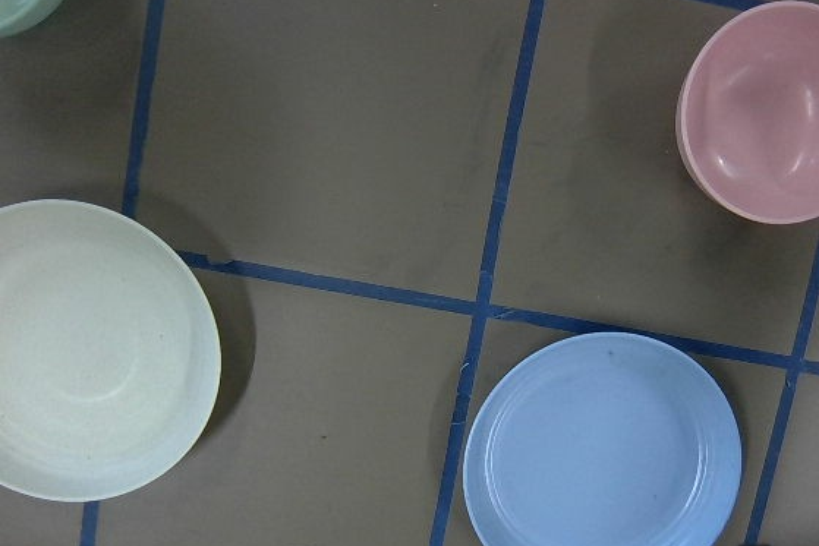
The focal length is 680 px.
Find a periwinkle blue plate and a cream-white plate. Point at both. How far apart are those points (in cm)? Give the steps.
Periwinkle blue plate: pixel (601, 466), depth ≈ 50.7 cm
Cream-white plate: pixel (103, 349), depth ≈ 46.6 cm
Gap in the image plane ≈ 36.0 cm
Depth gap = 50.7 - 46.6 = 4.1 cm
Distance = √(gap in the image plane² + depth gap²) = √(36.0² + 4.1²) = 36.2 cm
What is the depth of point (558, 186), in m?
0.48
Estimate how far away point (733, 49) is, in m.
0.45
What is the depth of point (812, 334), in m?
0.51
